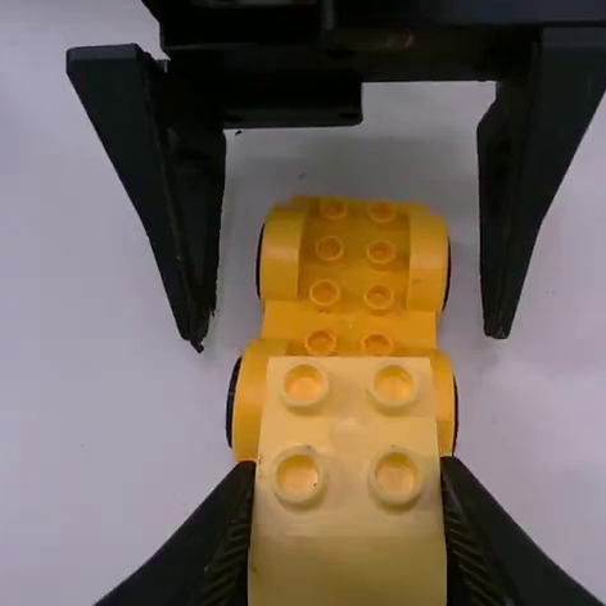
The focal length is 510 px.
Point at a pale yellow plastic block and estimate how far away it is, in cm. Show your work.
Pixel: (346, 528)
Edge pixels: (256, 481), (439, 481)
Span in pixels = 439 − 256 = 183 px
True span ≈ 3.1 cm
Distance = focal length × true span / span in pixels = 510 × 3.1 / 183 = 8.6 cm
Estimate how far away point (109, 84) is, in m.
0.119
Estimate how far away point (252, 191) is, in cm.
19.9
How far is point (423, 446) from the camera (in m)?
0.088
